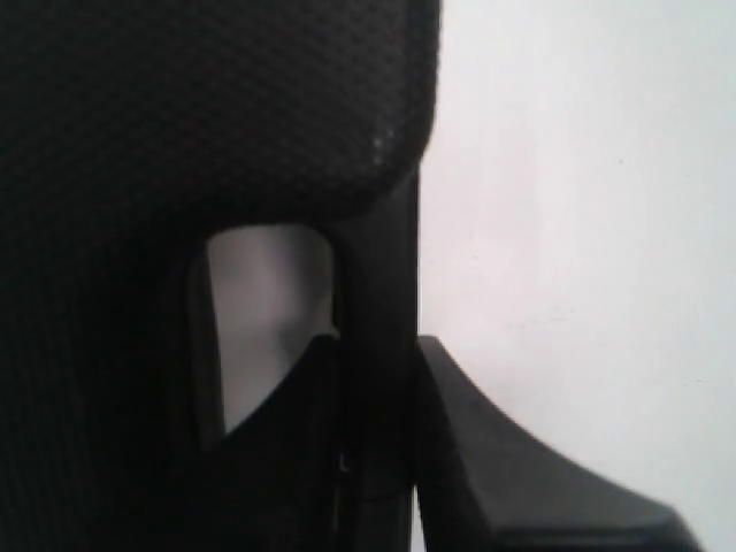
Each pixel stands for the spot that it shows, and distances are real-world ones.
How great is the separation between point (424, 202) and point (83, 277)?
0.080 m

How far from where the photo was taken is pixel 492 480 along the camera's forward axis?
0.064 meters

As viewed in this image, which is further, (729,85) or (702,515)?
(702,515)

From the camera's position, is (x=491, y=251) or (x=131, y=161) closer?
(x=131, y=161)

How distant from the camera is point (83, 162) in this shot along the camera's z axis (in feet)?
0.215

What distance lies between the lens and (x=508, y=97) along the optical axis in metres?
0.127

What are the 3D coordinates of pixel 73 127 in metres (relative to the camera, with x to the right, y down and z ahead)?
(-0.033, -0.014, 0.064)

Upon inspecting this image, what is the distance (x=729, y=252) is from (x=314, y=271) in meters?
0.111

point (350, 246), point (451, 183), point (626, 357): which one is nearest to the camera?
point (350, 246)

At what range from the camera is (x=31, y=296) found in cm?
6.9

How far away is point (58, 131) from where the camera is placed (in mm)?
64

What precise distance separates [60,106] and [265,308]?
0.076 metres

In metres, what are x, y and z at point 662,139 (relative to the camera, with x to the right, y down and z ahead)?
(0.071, -0.027, 0.138)

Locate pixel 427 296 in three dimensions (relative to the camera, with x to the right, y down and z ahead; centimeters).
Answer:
(1.5, 1.1, 14.0)

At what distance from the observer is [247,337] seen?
134 mm

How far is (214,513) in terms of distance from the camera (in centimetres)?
5.6

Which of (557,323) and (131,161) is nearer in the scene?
(131,161)

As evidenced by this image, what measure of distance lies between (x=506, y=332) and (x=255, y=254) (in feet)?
0.222

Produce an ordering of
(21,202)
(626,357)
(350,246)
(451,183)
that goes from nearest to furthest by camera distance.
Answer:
1. (21,202)
2. (350,246)
3. (451,183)
4. (626,357)

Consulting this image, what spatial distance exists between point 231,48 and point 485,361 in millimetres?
111

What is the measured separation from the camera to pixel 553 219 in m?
0.139

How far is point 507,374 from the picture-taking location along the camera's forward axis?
0.500 ft

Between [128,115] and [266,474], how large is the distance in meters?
0.044
